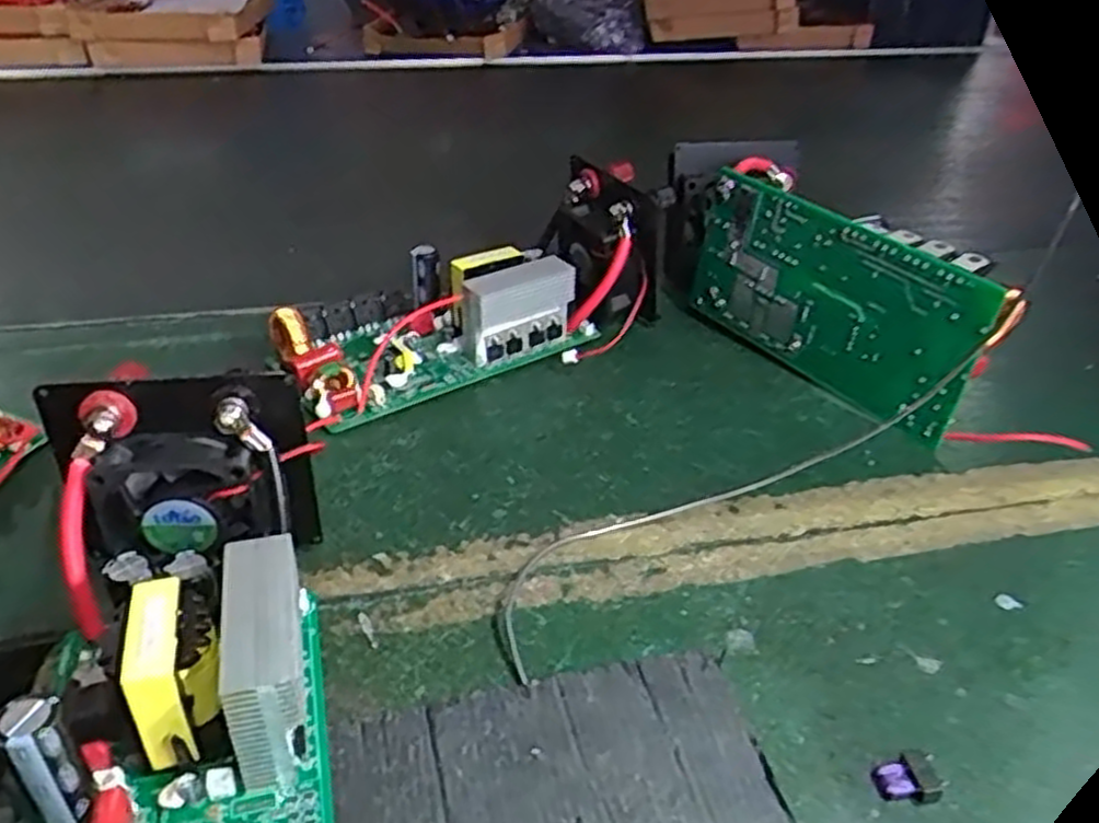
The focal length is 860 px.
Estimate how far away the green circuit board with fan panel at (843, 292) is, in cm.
52.6
